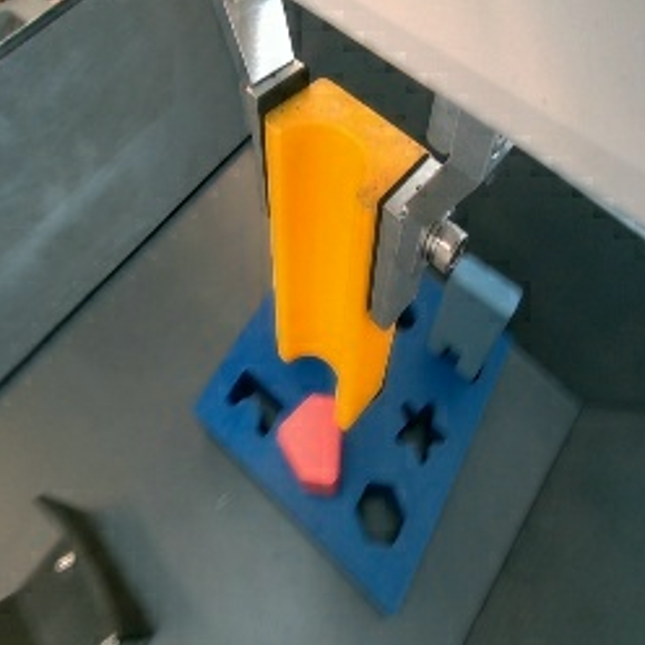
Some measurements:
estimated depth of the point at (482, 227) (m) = 0.425
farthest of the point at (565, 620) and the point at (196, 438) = point at (196, 438)
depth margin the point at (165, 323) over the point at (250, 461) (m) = 0.109
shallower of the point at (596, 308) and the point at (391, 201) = point at (391, 201)
